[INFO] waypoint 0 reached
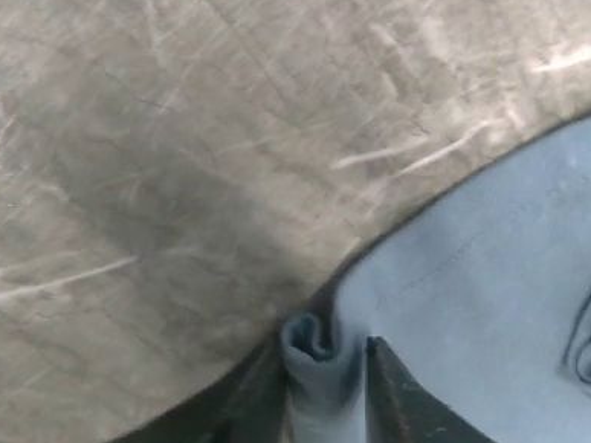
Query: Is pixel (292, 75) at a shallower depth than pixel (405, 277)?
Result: yes
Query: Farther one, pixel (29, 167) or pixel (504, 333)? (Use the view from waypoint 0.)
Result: pixel (504, 333)
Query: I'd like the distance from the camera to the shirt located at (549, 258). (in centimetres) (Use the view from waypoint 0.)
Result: around 16cm
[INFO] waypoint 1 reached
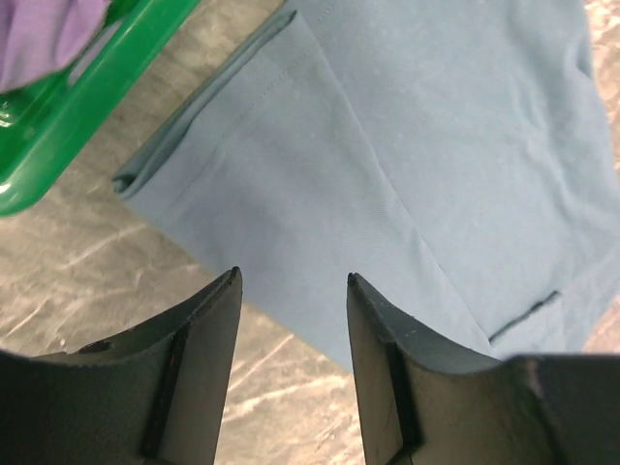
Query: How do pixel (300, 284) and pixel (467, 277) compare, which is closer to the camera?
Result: pixel (300, 284)
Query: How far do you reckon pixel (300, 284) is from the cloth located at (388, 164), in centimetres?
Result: around 10cm
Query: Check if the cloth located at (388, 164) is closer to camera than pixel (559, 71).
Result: yes
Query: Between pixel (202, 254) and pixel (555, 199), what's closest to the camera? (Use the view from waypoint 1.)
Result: pixel (202, 254)
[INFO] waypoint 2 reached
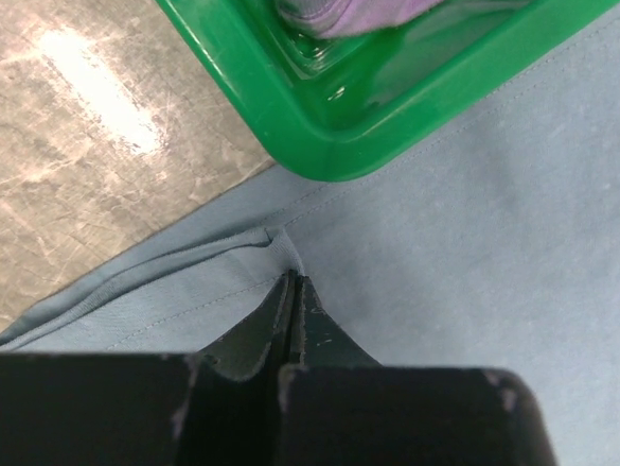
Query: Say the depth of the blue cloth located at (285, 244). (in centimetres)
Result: around 17cm
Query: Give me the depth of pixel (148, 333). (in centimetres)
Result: around 18cm
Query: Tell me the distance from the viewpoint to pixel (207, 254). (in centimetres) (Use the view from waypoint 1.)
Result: around 22cm
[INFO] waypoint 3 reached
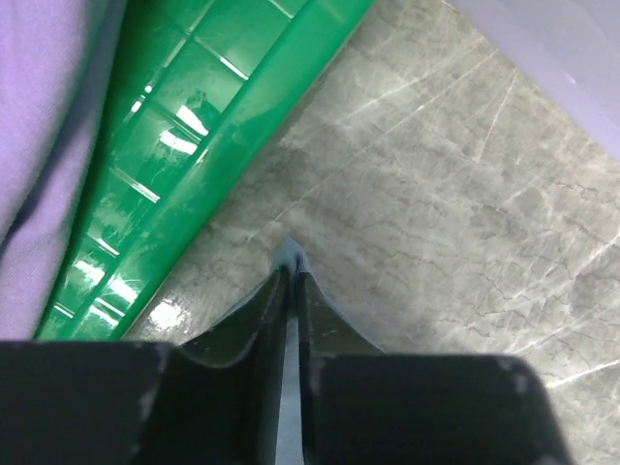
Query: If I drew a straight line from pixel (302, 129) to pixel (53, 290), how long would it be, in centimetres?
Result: around 11cm
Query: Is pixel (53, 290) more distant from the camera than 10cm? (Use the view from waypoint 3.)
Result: yes
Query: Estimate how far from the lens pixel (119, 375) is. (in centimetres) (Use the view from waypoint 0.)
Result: around 14cm
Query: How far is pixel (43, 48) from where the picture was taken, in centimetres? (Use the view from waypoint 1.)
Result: around 13cm
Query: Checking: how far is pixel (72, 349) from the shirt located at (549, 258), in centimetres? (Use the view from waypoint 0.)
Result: around 13cm
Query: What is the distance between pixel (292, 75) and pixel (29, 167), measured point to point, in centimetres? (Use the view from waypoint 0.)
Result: around 6cm
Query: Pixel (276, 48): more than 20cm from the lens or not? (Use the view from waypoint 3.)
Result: no
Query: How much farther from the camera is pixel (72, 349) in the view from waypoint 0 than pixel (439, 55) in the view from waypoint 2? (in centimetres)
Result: 4cm
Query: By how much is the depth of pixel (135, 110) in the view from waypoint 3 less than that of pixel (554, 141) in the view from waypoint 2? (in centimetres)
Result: 3cm
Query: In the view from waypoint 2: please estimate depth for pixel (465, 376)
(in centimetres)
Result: around 3cm
